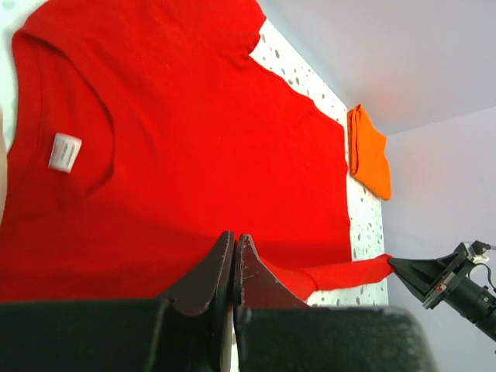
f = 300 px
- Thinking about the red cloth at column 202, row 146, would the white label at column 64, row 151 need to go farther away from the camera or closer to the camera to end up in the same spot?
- farther
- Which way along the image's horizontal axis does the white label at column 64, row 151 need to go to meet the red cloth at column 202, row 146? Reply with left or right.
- right
